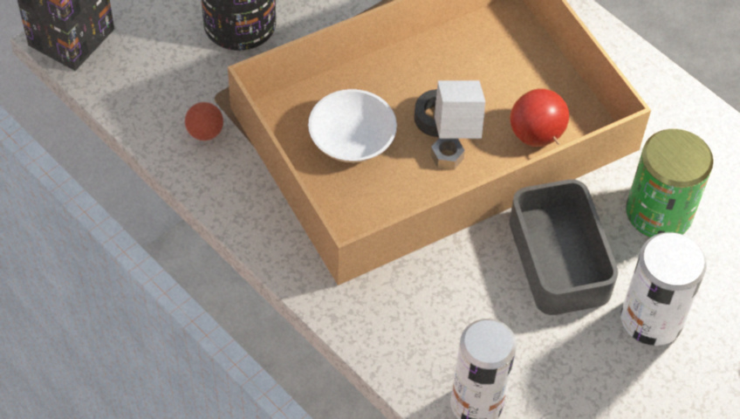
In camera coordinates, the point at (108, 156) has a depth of 7.7 feet.
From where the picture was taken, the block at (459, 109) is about 5.5 feet away.
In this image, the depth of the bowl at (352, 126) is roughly 5.8 feet.
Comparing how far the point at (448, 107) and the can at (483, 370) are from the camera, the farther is the point at (448, 107).
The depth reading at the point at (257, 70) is 5.7 feet.
